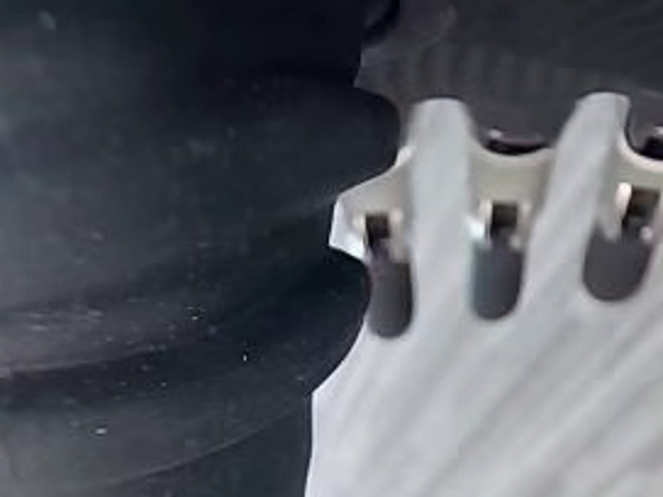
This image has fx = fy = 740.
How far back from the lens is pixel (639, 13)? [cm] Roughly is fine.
8
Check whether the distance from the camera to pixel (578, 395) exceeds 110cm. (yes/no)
No
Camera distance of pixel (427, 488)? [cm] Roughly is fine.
108
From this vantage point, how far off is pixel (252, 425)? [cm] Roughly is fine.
6
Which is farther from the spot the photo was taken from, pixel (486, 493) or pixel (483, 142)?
pixel (486, 493)
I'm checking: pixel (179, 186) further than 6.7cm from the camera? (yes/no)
No
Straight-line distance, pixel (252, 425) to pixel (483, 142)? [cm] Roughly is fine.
10
